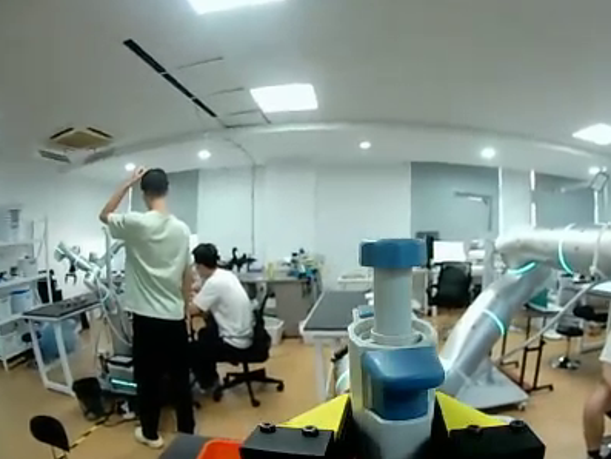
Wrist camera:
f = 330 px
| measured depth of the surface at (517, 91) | 240 centimeters |
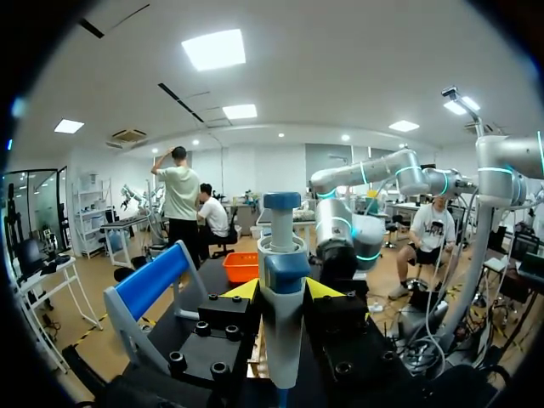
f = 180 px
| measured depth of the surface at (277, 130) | 411 centimeters |
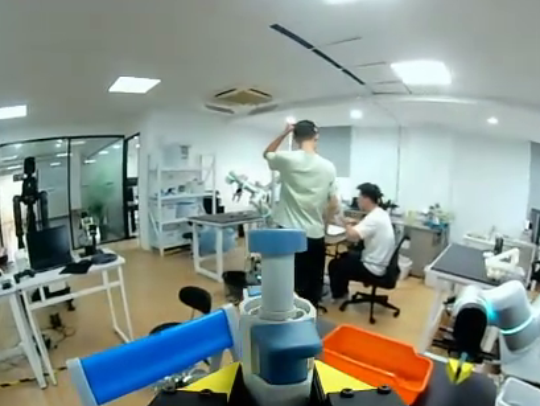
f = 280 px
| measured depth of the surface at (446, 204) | 443 centimeters |
